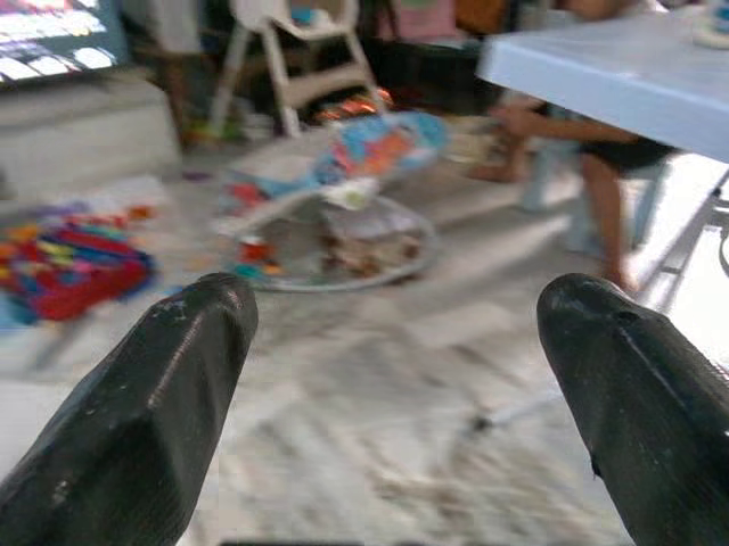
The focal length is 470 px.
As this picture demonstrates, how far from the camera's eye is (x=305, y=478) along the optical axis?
88.1cm

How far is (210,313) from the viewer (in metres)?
0.078

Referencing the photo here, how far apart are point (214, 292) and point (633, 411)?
0.234 feet

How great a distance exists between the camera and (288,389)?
102.2 centimetres

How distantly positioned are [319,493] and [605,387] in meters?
0.885

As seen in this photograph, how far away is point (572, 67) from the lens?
487mm

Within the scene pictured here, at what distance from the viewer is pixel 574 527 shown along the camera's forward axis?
83.3 cm

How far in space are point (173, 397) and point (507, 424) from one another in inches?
39.90

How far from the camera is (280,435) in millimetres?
942

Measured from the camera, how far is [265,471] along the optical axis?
0.888m

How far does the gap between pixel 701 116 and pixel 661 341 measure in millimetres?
448

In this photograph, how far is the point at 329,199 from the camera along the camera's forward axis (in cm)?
113.9

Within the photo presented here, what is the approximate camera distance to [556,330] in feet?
0.312

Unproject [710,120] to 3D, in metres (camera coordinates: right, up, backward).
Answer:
(0.302, 0.135, -0.401)

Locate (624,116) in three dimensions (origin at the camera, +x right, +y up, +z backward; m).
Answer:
(0.260, 0.157, -0.459)

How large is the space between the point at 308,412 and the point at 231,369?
0.938 m

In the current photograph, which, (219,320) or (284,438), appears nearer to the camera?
(219,320)

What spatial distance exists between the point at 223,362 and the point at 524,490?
94.5 cm

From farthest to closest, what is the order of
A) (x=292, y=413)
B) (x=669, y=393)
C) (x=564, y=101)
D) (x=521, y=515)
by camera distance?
(x=292, y=413), (x=521, y=515), (x=564, y=101), (x=669, y=393)

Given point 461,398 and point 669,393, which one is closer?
point 669,393

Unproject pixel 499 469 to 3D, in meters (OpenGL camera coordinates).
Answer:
(0.263, -0.383, -0.903)

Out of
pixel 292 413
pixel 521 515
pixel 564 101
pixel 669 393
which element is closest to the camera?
pixel 669 393

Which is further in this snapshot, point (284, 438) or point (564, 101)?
point (284, 438)
